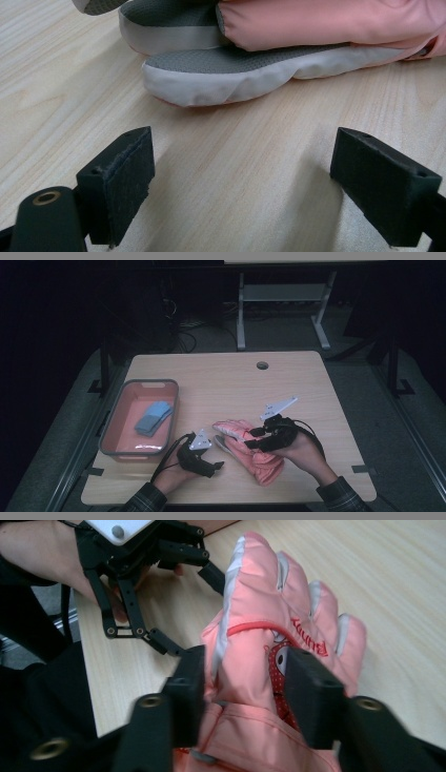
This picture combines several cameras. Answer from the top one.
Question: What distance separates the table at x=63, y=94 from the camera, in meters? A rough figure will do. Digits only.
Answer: 0.12

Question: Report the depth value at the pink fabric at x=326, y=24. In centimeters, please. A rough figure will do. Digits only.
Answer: 10

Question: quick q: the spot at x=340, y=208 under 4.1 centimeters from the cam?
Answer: no

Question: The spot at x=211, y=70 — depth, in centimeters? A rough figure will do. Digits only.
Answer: 10

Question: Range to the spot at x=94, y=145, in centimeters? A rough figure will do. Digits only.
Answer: 11

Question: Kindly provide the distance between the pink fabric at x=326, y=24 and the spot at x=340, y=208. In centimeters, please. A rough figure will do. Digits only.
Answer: 8

